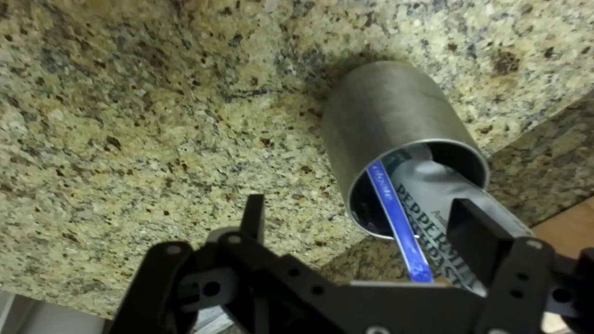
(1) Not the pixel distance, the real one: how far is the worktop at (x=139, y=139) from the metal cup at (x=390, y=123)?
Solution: 20.6 cm.
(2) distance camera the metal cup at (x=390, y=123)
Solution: 19.3 cm.
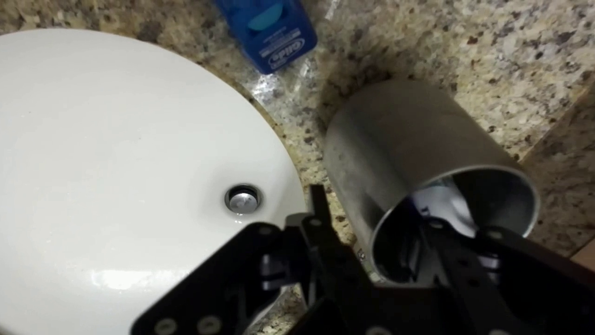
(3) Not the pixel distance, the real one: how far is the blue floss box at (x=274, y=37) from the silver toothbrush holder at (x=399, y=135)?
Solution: 8.7 cm.
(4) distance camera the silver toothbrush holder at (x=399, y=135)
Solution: 17.3 cm.
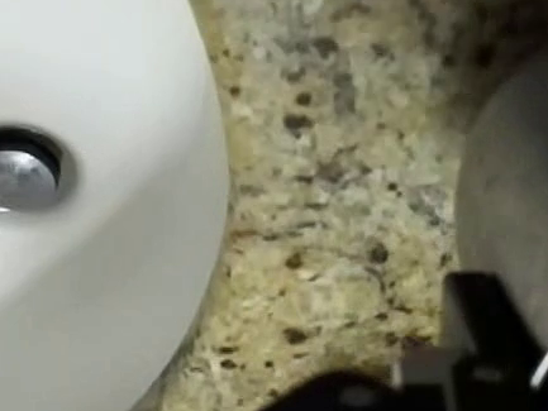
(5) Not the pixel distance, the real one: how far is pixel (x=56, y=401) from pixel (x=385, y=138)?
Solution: 15.9 cm.
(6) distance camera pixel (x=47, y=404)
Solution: 33.0 cm.
